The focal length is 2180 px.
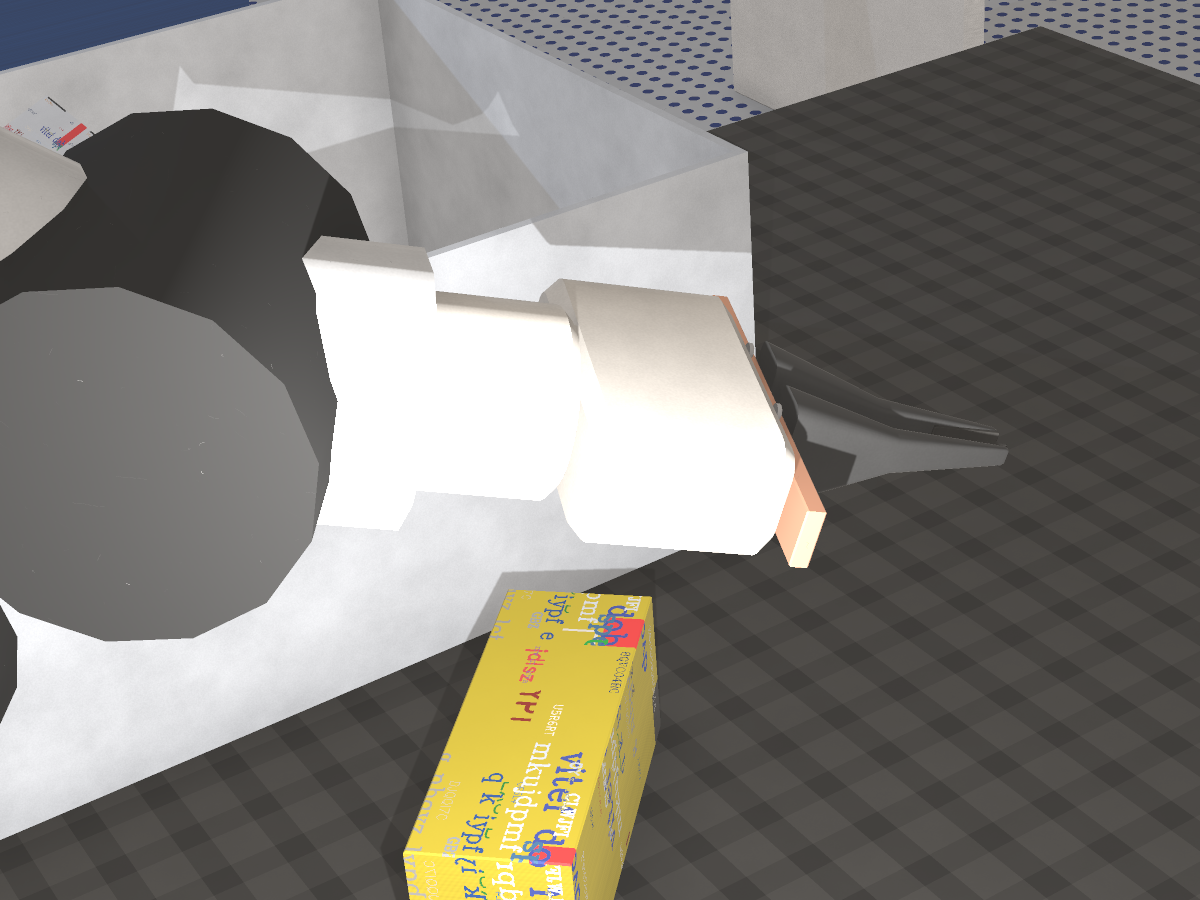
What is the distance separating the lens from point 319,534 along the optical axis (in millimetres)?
1060

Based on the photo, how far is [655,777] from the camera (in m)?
1.03

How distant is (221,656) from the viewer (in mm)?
1056

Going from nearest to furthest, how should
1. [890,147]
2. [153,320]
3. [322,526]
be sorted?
[153,320] < [322,526] < [890,147]

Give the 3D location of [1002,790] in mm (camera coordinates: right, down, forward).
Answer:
(186, 157, 1008)

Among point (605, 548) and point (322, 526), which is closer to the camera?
point (322, 526)

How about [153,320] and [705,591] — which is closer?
[153,320]

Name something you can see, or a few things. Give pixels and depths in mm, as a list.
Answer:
- box (543, 755): 930 mm

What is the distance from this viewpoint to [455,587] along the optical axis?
1.12 metres

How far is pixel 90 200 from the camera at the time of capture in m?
0.58

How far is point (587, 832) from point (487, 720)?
81 millimetres

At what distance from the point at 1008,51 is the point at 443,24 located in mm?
647

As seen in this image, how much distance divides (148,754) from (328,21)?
1.789 ft

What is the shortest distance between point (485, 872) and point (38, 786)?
0.26 m

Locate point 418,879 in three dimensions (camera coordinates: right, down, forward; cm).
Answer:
(-7.4, 17.5, 88.9)

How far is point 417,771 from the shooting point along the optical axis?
1050 mm

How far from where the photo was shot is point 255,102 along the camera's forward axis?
4.567ft

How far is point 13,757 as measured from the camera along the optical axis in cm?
101.3
